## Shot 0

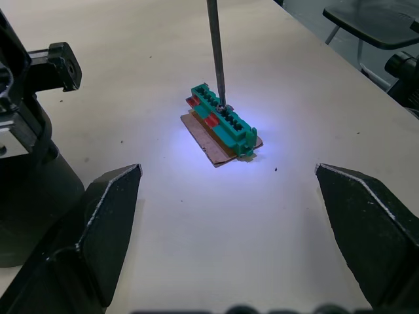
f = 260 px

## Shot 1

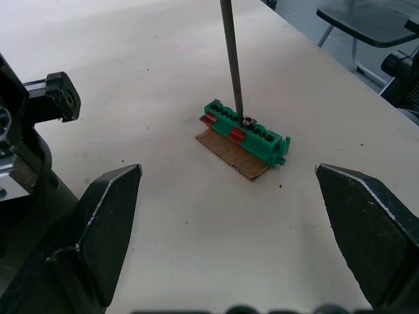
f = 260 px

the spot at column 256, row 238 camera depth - 105 millimetres
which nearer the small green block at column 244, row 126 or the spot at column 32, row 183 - the spot at column 32, row 183
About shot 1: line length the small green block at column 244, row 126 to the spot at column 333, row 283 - 75 millimetres
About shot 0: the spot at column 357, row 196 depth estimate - 75 millimetres
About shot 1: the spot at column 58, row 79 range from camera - 76 millimetres
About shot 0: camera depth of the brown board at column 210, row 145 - 135 millimetres
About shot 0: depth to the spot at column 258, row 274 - 92 millimetres
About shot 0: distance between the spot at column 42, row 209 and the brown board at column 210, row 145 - 79 millimetres
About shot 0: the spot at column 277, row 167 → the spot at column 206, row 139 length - 40 millimetres
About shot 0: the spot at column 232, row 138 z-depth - 126 millimetres
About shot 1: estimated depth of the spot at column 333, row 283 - 90 millimetres
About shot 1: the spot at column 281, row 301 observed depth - 89 millimetres
